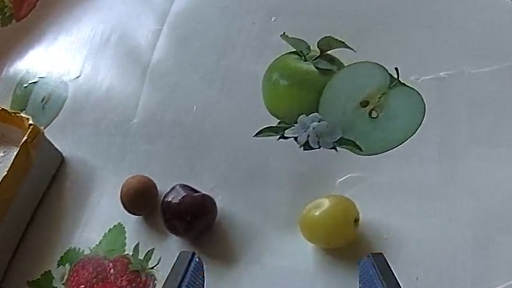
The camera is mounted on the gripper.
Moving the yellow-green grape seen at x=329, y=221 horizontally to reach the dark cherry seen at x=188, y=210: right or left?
left

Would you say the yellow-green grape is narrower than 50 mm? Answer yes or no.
yes

